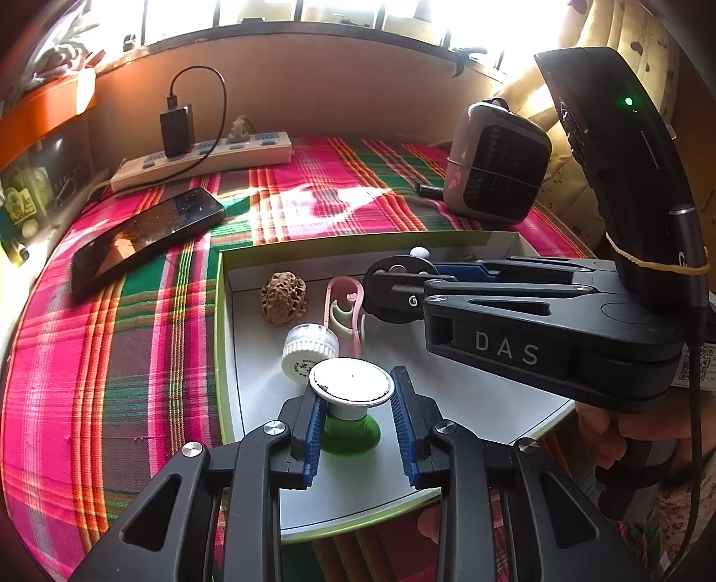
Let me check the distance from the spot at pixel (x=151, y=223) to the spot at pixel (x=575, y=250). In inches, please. 20.7
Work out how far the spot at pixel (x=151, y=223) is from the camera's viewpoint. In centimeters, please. 19.0
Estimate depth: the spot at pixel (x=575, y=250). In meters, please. 0.314
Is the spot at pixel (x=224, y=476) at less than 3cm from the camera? No.
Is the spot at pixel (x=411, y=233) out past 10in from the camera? No.
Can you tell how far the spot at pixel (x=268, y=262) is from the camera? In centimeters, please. 16.0
